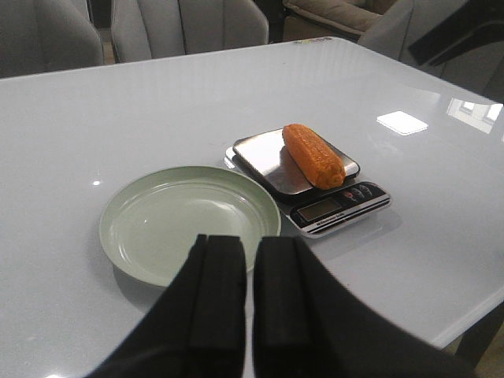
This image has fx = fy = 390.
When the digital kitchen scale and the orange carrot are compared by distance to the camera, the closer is the orange carrot.
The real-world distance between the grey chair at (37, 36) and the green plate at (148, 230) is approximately 80.5 cm.
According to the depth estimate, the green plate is 43.9 cm from the camera.
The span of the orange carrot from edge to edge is 4.7 cm.
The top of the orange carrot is 7.6 cm above the table.
